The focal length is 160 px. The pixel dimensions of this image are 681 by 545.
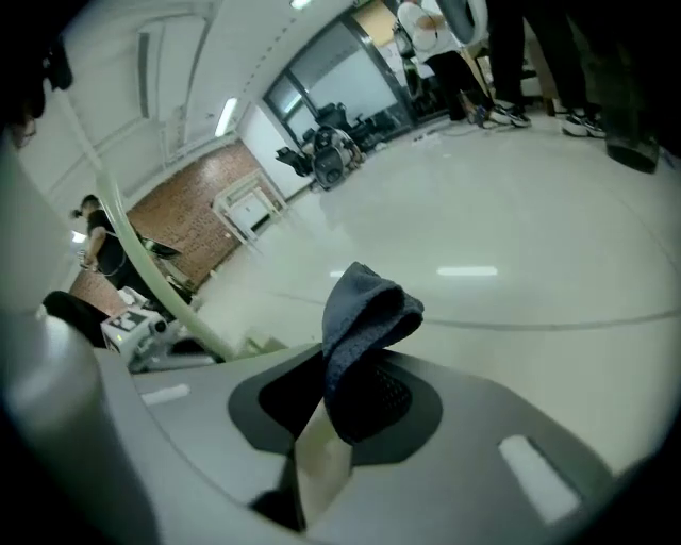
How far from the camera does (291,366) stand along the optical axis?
7.2 cm

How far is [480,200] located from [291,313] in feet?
1.580

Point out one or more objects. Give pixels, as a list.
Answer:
- dark blue cloth (362, 319)

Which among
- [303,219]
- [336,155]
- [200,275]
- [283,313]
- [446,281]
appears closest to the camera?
[446,281]

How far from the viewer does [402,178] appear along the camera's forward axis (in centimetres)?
58.8

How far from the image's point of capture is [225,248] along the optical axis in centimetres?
329.5

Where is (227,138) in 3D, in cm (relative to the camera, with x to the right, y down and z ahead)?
(-307.4, -347.5, 308.4)

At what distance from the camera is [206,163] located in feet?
9.438

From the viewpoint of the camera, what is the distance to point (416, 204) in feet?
1.261

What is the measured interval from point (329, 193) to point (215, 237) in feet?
11.080

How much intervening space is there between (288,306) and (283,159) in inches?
123.48

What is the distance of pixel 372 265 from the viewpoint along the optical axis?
1.028ft

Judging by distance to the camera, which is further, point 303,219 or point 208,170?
point 208,170

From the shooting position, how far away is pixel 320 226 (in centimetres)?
69.2

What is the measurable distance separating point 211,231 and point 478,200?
14.339 feet

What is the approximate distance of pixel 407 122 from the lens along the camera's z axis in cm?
213.2

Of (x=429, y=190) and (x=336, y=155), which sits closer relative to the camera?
(x=429, y=190)

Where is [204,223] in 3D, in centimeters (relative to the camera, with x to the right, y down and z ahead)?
(-312.0, -102.0, 296.1)
